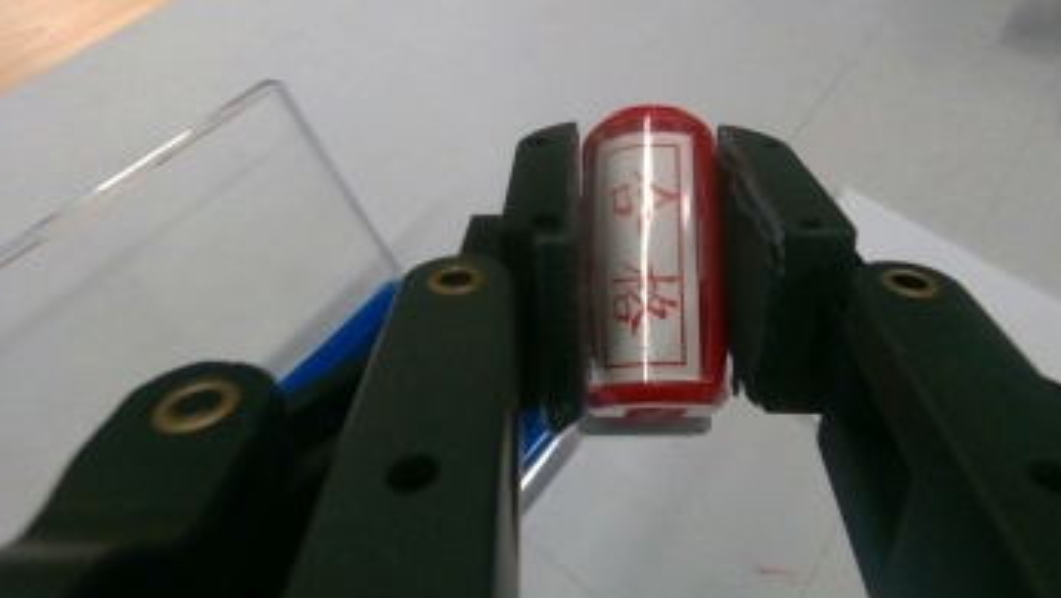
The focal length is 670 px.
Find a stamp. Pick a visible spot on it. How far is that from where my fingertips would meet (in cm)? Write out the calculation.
Where the fingertips would meet: at (630, 216), depth ~ 10.8 cm
Stamp: at (651, 259), depth ~ 10.1 cm
Forward = object depth - fingertip depth = 10.1 - 10.8 = -0.7 cm
Right of the fingertips ~ 0.3 cm
Down from the fingertips ~ 0.7 cm
Straight-line distance = sqrt(forward**2 + right**2 + down**2) = sqrt((-0.7)**2 + 0.3**2 + 0.7**2) = 1.0 cm
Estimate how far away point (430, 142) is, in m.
0.301
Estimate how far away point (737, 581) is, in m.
0.212
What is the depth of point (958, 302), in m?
0.076
